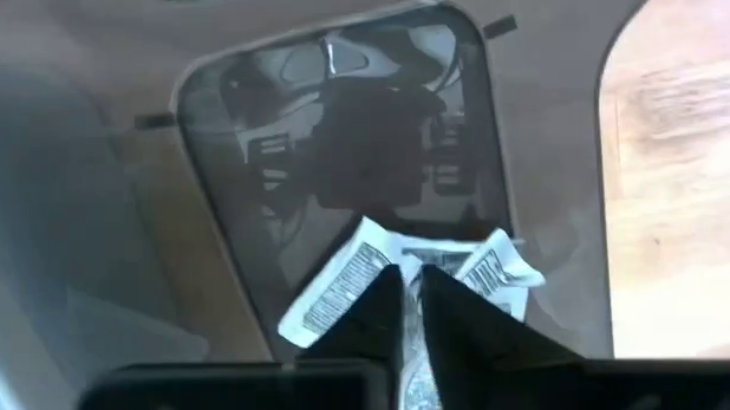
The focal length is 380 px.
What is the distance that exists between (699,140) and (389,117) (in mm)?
131

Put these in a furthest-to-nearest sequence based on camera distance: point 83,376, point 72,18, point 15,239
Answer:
point 83,376, point 15,239, point 72,18

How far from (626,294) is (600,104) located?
3.62 inches

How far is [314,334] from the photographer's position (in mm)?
158

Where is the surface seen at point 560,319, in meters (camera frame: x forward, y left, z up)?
(0.179, -0.094, -0.055)

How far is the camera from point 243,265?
0.165m

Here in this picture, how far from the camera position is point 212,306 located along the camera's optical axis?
0.171m

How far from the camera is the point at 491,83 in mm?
146

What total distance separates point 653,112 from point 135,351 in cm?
24.7

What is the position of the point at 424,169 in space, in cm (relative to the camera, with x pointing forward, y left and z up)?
(15.5, -2.4, 1.4)

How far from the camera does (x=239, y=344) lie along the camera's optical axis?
0.177 m

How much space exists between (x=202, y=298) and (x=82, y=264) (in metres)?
0.051

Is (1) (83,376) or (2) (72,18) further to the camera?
(1) (83,376)

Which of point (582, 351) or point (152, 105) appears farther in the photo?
point (582, 351)

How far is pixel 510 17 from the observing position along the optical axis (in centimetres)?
13.9

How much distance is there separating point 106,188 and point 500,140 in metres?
0.158

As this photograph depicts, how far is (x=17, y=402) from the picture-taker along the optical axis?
0.601 ft

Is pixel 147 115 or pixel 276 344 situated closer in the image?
pixel 147 115

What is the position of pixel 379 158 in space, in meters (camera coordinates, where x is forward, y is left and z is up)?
(0.153, -0.006, 0.018)

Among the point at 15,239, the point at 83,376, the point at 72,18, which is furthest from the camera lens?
the point at 83,376

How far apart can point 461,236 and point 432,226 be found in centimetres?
1.4

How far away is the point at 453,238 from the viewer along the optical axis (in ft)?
0.538

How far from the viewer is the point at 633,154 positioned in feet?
0.513
